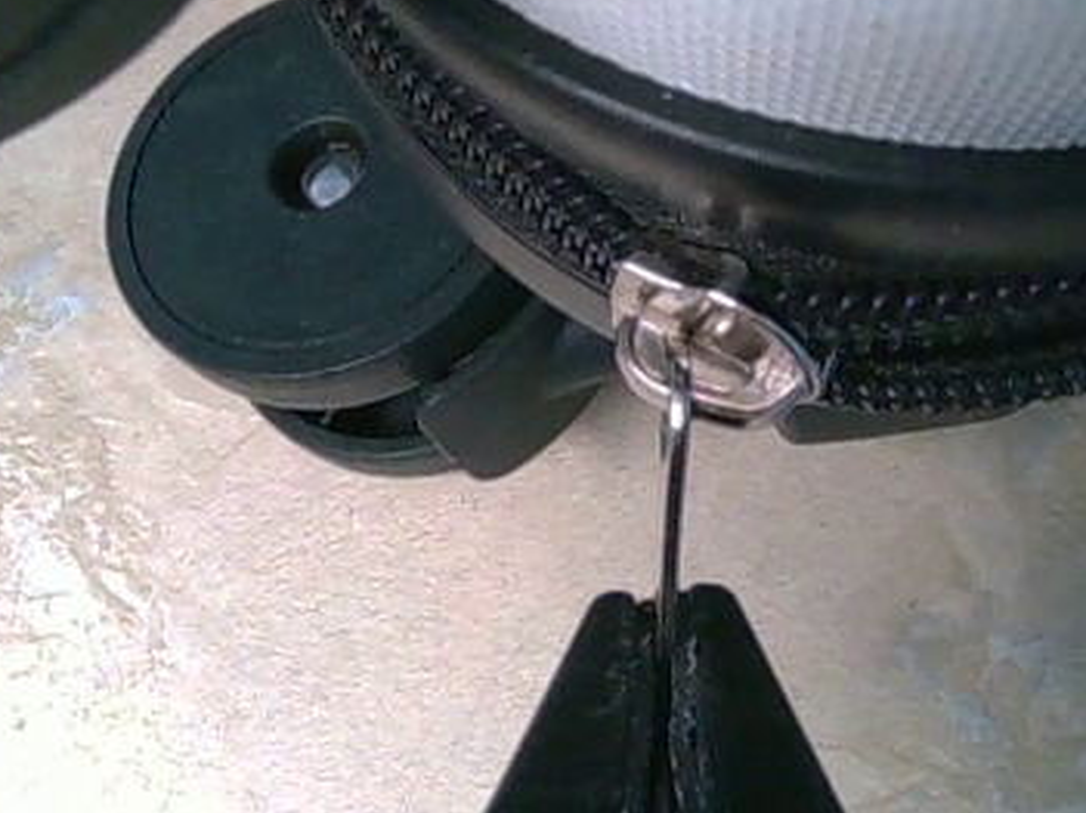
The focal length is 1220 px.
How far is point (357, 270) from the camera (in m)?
0.147
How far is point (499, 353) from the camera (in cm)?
14.8
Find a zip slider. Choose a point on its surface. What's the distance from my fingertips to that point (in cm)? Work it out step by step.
Where the fingertips would meet: pixel (666, 653), depth ≈ 9.6 cm
Zip slider: pixel (679, 310), depth ≈ 9.1 cm
Ahead = object depth - fingertip depth = 9.1 - 9.6 = -0.5 cm
Right of the fingertips ≈ 0.1 cm
Down from the fingertips ≈ -2.7 cm
Straight-line distance = sqrt(ahead^2 + right^2 + down^2) = sqrt((-0.5)^2 + 0.1^2 + (-2.7)^2) = 2.7 cm
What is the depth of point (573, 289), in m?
0.099
